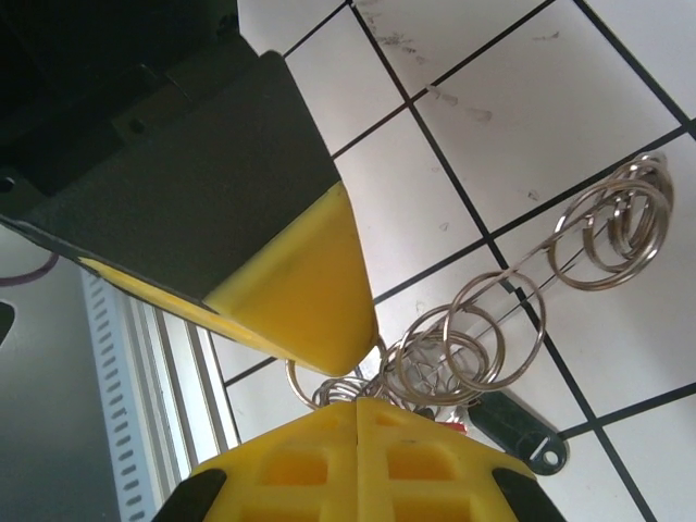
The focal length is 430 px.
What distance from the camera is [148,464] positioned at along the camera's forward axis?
318 mm

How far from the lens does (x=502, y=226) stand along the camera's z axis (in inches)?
8.84

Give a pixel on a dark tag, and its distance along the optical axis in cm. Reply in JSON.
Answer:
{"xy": [513, 432], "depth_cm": 20.4}

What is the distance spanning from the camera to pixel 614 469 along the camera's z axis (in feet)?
0.608

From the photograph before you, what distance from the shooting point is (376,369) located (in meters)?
0.241

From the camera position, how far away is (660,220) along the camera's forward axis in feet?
0.616

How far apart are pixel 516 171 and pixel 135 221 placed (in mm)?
201

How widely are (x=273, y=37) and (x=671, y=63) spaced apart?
0.258 m

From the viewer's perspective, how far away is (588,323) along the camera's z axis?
0.199 m

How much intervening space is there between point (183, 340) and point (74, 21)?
27.5 centimetres

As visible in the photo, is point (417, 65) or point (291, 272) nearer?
point (291, 272)

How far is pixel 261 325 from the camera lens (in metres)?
0.081

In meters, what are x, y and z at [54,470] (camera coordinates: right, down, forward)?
(-0.255, 0.178, 0.370)

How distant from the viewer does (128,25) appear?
83mm

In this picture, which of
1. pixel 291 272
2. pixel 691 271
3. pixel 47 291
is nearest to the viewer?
pixel 291 272

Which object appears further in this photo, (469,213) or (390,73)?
(390,73)

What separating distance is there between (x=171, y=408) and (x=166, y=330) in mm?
59

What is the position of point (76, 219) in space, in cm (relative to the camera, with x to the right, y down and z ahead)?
(-4.7, -0.8, 7.4)
